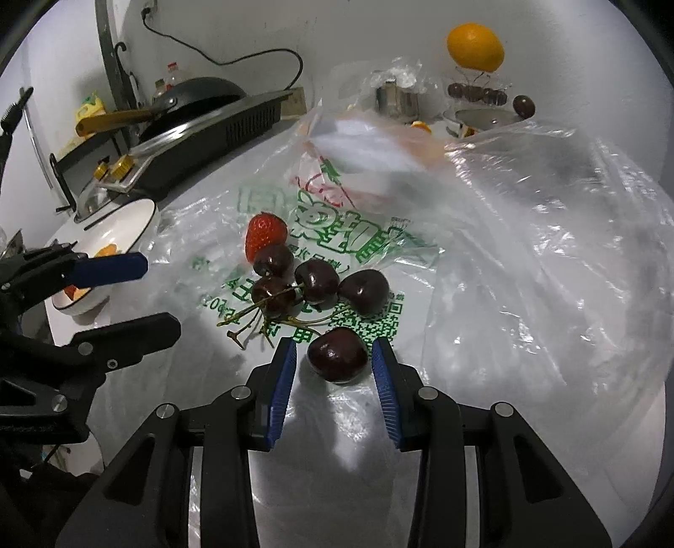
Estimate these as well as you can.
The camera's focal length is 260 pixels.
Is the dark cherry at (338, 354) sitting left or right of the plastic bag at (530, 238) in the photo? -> left
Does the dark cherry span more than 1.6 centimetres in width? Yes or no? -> yes
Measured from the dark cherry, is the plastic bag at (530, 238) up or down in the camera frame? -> up
